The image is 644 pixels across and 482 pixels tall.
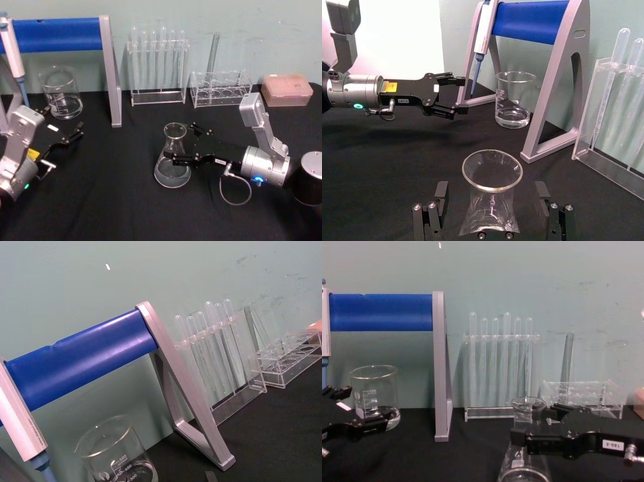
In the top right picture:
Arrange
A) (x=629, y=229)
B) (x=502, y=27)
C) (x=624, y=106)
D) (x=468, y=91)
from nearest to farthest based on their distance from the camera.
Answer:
1. (x=629, y=229)
2. (x=624, y=106)
3. (x=502, y=27)
4. (x=468, y=91)

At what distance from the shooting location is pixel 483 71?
0.747 meters

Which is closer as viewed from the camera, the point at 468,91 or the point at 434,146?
the point at 434,146

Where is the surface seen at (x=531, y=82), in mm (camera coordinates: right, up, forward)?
(103, 81, 456)

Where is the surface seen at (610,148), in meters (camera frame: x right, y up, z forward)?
(0.245, -0.054, 0.407)

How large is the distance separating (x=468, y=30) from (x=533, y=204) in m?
0.656

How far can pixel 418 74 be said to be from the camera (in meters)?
1.007

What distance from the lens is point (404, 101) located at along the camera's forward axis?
1.163 feet

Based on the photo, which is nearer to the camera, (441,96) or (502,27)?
(502,27)

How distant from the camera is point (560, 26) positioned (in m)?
0.321

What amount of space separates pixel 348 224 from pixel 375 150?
166mm

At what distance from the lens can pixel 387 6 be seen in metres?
0.832

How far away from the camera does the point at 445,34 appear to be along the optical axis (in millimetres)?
947

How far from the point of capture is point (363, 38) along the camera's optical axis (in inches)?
33.13

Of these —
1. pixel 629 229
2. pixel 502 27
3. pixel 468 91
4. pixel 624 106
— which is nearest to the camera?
pixel 629 229

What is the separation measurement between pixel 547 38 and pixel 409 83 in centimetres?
24.6

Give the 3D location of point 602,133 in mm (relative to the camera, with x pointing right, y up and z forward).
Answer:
(232, -25, 413)

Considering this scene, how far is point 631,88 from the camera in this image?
0.341m

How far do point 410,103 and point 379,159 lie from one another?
12.7cm

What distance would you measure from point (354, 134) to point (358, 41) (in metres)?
0.551

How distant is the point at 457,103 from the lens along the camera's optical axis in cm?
59.0

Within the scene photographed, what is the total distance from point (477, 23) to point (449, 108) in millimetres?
248

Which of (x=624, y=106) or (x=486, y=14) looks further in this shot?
(x=486, y=14)
